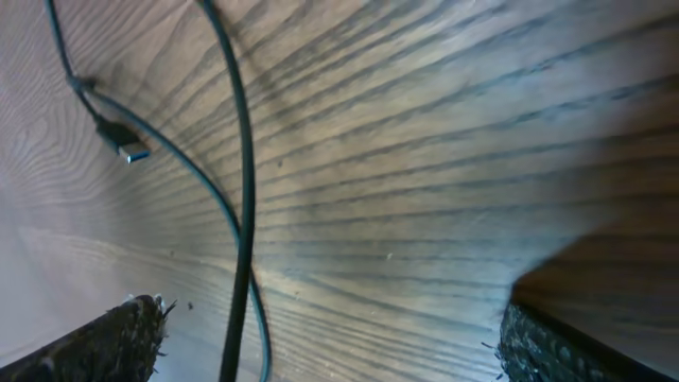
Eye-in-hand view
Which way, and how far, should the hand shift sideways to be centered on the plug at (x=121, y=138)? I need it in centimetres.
12.9 cm to the left

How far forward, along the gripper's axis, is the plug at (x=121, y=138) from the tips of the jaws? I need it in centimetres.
12.5 cm

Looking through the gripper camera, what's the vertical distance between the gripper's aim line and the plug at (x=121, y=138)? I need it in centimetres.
1.4 cm up

